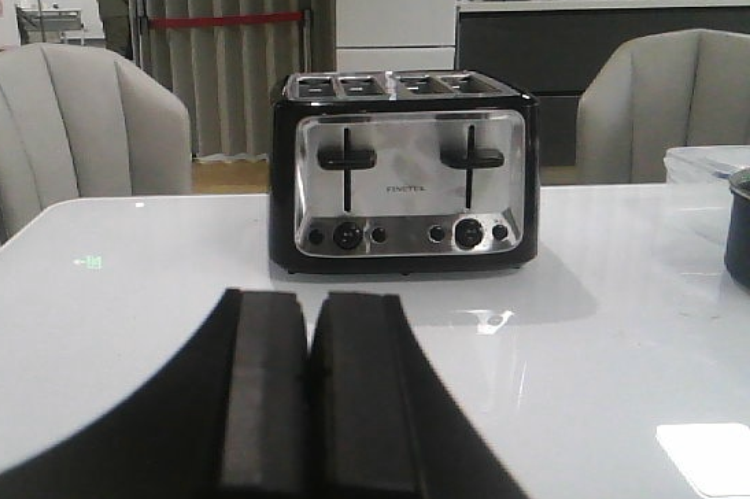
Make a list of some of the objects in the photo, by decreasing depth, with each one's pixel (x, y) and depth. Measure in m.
- beige chair: [657, 93], 1.638 m
- silver black toaster: [383, 172], 0.623 m

